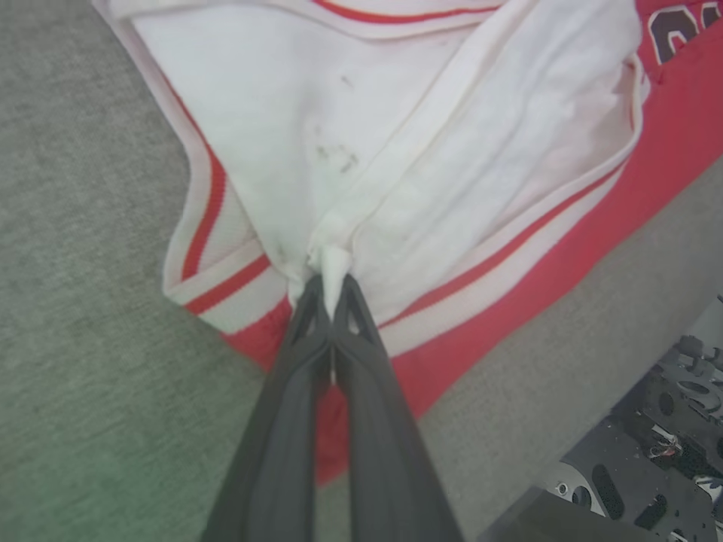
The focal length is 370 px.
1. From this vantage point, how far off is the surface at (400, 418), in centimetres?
6.4 centimetres
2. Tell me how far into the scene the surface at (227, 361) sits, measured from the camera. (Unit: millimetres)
97 millimetres
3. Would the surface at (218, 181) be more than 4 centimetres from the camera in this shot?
Yes
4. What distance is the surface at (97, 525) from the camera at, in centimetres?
8.8 centimetres
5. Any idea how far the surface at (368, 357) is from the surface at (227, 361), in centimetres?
4.4 centimetres
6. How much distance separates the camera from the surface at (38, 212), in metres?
0.084 metres
